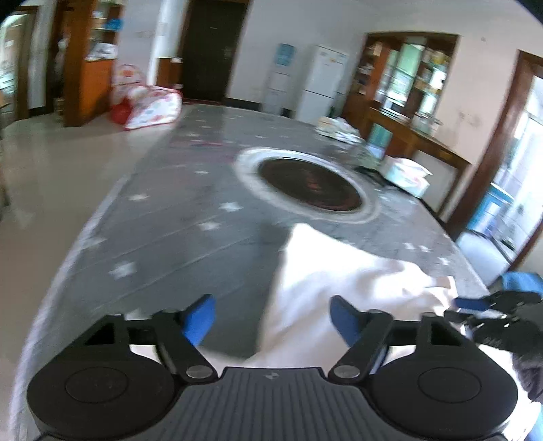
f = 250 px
Query: Which is farther away in this picture, the spot at x=277, y=36 or the garment at x=339, y=282?
(A) the garment at x=339, y=282
(B) the spot at x=277, y=36
Result: B
Query: I'd like the distance from the camera to the spot at x=131, y=105.
(A) 11 feet
(B) 8 feet
Result: B
Query: Which of the spot at x=346, y=274 and the spot at x=329, y=362 is at the front, depth-wise?
(A) the spot at x=346, y=274
(B) the spot at x=329, y=362
Result: B
Query: Compute the depth of the spot at x=459, y=170 in camera coordinates.
(A) 6 feet
(B) 17 feet
(C) 10 feet
(D) 30 feet
Result: A
Query: How far does the camera sit from the spot at x=387, y=92?
(A) 11 feet
(B) 3 feet
(C) 6 feet
Result: A
Query: Range to the spot at x=382, y=49?
(A) 9 feet
(B) 15 feet
Result: A
